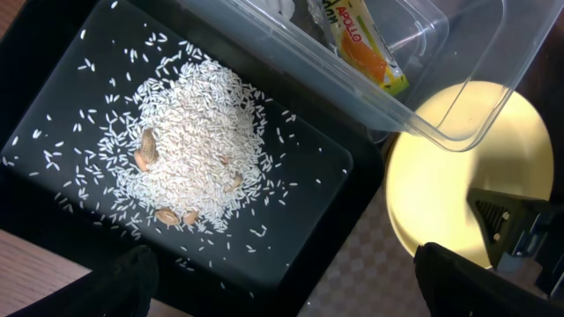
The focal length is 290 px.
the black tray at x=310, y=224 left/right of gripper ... Right
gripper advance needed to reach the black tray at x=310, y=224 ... 14.3 cm
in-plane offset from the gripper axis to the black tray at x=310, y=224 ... Right by 2.5 cm / down by 10.0 cm
